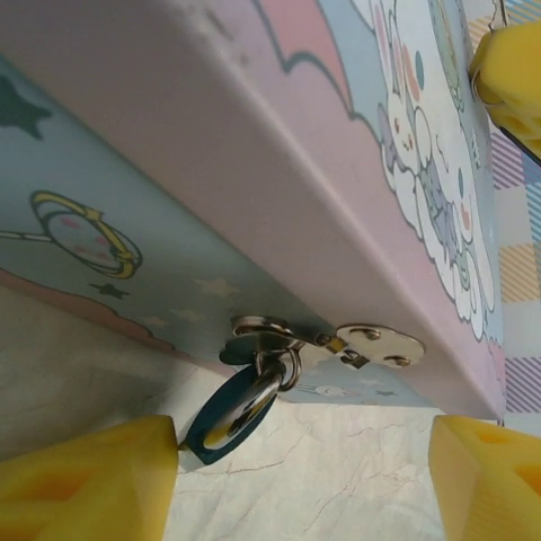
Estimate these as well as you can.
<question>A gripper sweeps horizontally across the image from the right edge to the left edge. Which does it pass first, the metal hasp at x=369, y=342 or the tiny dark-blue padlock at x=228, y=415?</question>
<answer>the metal hasp</answer>
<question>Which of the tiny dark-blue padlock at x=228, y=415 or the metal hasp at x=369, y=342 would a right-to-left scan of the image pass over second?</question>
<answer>the tiny dark-blue padlock</answer>
